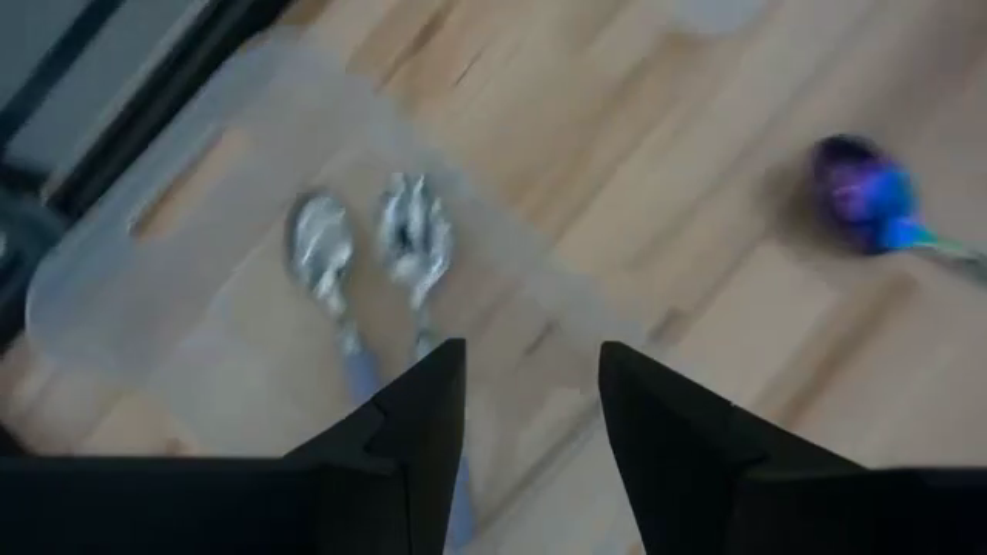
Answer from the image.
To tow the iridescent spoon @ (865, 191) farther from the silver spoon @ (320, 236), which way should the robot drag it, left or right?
right
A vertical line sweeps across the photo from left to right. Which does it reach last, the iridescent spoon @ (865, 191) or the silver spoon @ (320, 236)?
the iridescent spoon
